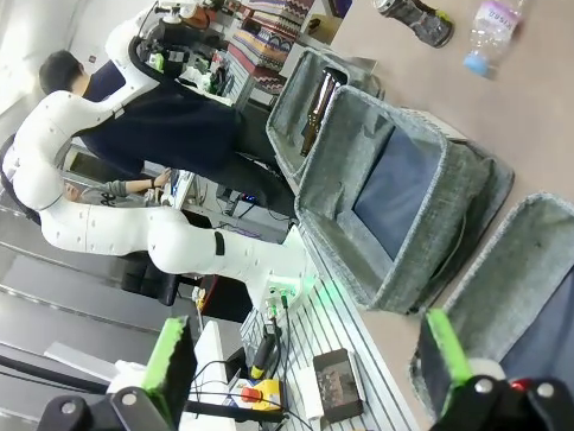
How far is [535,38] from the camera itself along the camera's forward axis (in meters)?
0.44

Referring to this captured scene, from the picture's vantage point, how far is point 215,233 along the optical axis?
102.3cm

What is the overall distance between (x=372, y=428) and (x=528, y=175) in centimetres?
51.5

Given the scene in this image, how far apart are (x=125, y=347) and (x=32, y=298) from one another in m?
1.03

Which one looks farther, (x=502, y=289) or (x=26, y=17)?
(x=26, y=17)

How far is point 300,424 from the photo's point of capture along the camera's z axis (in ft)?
2.89

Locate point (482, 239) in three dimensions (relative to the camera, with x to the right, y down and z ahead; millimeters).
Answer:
(224, 29, 459)

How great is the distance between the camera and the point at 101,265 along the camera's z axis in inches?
169.53

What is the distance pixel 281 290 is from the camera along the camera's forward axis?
1.04 meters

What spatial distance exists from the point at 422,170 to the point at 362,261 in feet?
0.51

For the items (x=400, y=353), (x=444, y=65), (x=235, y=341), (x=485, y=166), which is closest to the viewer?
(x=485, y=166)

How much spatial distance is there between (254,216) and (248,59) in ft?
3.26

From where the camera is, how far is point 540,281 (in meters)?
0.36

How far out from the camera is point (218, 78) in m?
2.48

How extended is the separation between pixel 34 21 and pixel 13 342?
3287 millimetres

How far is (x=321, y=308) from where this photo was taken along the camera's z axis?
3.155 ft

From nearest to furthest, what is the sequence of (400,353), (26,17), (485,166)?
(485,166), (400,353), (26,17)

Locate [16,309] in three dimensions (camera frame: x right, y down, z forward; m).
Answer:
(-2.565, 0.905, 3.456)

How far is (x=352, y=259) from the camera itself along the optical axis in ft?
1.94

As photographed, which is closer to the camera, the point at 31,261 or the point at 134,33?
the point at 134,33

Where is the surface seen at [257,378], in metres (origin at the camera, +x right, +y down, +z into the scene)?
(-0.078, 0.426, 1.075)

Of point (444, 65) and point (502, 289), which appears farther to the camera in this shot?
point (444, 65)

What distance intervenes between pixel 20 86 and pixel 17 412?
3.42 metres
